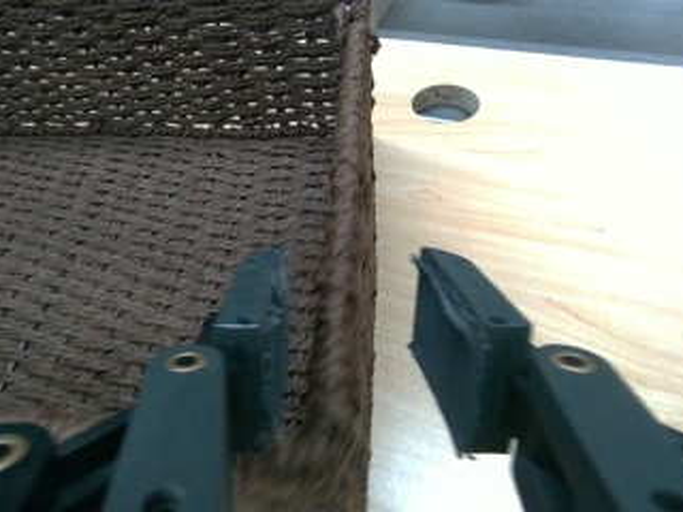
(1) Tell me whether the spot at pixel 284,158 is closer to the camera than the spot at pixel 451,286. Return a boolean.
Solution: False
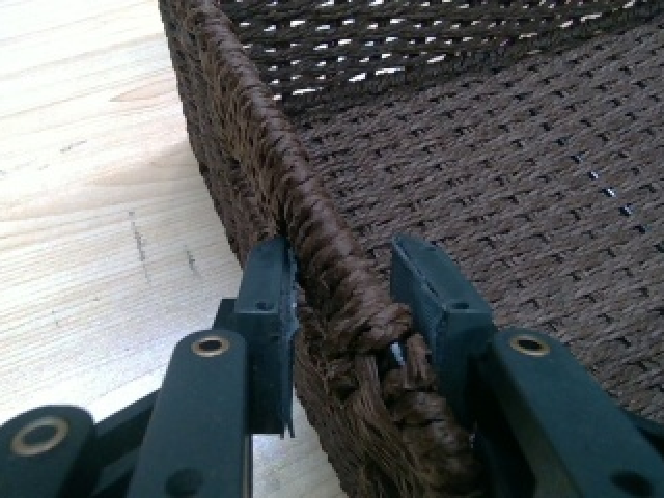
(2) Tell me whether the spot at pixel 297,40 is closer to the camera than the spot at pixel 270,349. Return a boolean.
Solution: False
